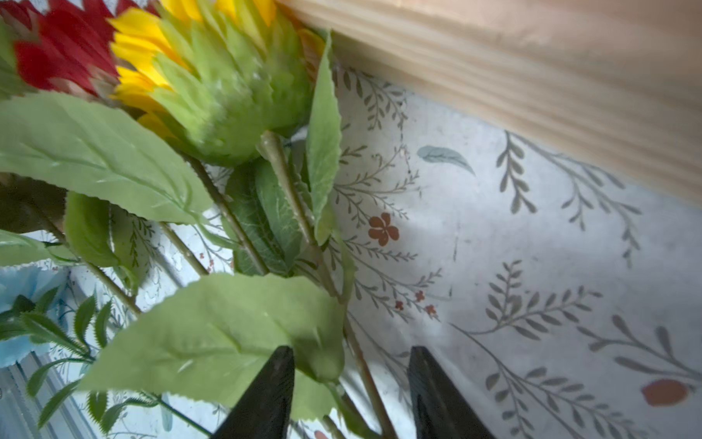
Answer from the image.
Tell me how far into the scene the spot at pixel x=123, y=281 sits, measured from the camera. Use millimeters. Reply in plain English.
Around 190 mm.
Tell me how far into the scene the spot at pixel x=471, y=142 sits, measured from the camera. Use millimeters. Reply in plain English.
Around 106 mm.
Tell me how far into the scene the spot at pixel x=161, y=289 sits, measured from the camera. Use millimeters. Reply in plain English.
Around 180 mm.
